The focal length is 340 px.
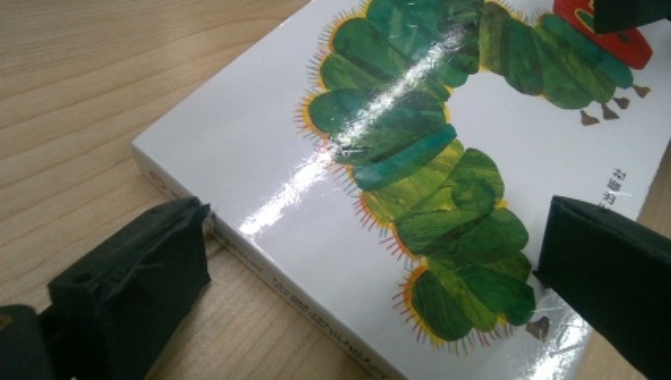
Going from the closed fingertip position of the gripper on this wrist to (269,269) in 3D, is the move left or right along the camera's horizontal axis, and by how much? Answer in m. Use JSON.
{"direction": "left", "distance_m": 0.028}

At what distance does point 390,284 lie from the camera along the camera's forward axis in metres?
0.081

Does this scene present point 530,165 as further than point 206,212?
Yes

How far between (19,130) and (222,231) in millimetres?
73

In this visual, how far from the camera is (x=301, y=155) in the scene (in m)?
0.091

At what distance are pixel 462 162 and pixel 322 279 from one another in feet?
0.168

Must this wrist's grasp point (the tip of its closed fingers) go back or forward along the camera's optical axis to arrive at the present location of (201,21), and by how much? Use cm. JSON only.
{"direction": "forward", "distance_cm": 3.6}

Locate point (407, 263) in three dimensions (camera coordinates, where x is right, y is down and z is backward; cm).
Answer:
(1.8, 1.8, -8.3)

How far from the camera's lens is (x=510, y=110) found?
0.355 feet

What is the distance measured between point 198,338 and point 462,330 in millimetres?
65

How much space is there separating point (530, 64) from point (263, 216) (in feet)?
0.354

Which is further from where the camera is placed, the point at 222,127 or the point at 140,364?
the point at 222,127

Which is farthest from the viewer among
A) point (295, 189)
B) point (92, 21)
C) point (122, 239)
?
point (92, 21)

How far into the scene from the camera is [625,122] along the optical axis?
4.65 inches

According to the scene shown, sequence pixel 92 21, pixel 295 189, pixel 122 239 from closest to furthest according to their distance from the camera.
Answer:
1. pixel 122 239
2. pixel 295 189
3. pixel 92 21

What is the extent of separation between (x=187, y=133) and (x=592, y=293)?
0.102 meters

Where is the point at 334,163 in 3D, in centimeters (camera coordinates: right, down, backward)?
(0.0, -0.7, -9.1)

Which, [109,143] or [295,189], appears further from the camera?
[109,143]

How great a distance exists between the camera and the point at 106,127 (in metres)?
0.110

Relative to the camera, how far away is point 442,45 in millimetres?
115

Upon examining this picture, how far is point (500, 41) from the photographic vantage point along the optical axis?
0.123 metres

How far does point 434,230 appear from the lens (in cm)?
8.8

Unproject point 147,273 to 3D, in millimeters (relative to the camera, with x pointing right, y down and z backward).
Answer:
(-33, 15, -60)

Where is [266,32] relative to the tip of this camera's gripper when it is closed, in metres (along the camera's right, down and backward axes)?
(-0.042, -0.079, -0.044)

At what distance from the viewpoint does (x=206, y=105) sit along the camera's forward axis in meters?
0.092

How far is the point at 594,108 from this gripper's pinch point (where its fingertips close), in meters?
0.087

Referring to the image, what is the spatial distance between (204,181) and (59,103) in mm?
68
